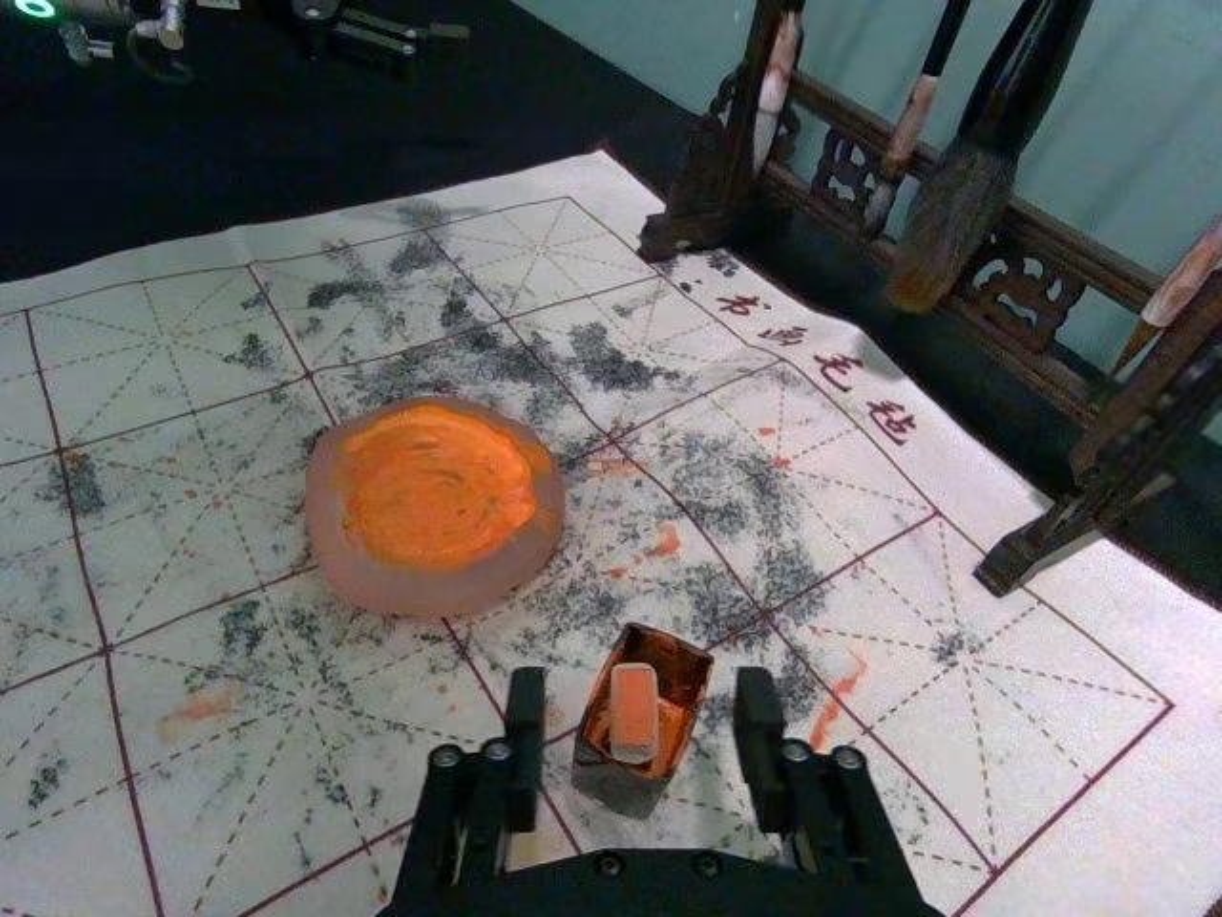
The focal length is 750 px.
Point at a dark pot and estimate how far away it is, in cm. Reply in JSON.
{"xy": [623, 788], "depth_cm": 22.3}
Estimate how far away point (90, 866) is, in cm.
19.6
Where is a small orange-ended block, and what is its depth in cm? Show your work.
Position in the image: (634, 711)
Edge pixels: (610, 714), (657, 714)
Span in the image = 657 - 610 = 47 px
Actual span ≈ 1.1 cm
Depth = focal length × actual span / span in the image = 750 × 1.1 / 47 = 17.6 cm
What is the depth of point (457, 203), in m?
0.454
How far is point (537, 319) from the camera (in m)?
0.380
